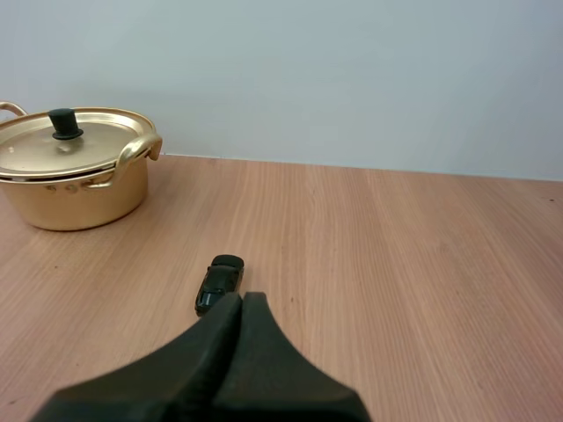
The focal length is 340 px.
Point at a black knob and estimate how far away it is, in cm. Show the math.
Location: (63, 118)
Edge pixels: (62, 108), (69, 139)
Size in pixels = sqrt((69 - 62)^2 + (139 - 108)^2) = 32 px
Physical size: about 3.0 cm
Distance from the camera = focal length * physical size / size in pixels = 340 * 3.0 / 32 = 31.9 cm
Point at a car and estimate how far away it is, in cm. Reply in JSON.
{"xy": [223, 277], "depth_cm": 27.3}
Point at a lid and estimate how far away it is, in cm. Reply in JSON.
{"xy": [62, 142], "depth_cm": 33.1}
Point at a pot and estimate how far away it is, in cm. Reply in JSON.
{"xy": [73, 164], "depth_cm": 30.5}
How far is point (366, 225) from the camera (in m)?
0.37
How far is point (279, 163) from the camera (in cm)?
48.4
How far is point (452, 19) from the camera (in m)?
0.38
